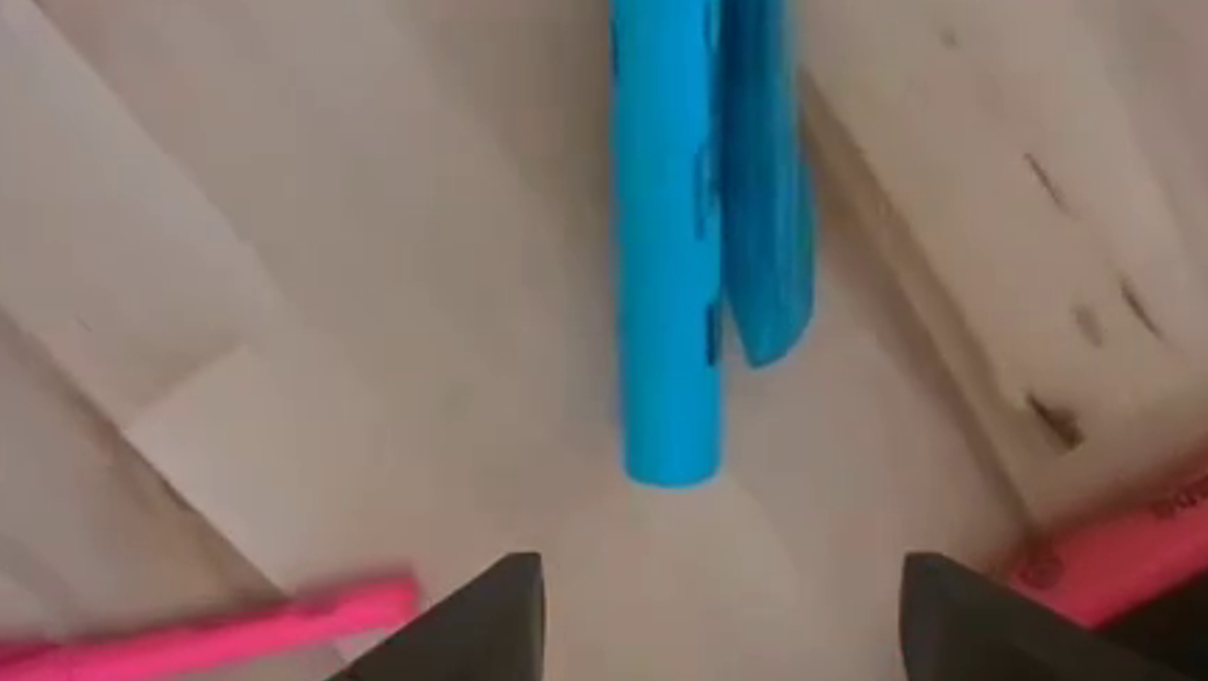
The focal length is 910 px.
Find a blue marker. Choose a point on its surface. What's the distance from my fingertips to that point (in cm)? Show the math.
Where the fingertips would meet: pixel (733, 593), depth ≈ 10.9 cm
Blue marker: pixel (693, 182), depth ≈ 14.1 cm
Ahead = object depth − fingertip depth = 14.1 − 10.9 = 3.2 cm
Right of the fingertips ≈ -0.3 cm
Down from the fingertips ≈ -5.8 cm
Distance = √(ahead² + right² + down²) = √(3.2² + (-0.3)² + (-5.8)²) = 6.6 cm
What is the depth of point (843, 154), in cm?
15.6
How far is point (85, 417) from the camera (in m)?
0.175
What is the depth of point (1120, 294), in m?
0.166
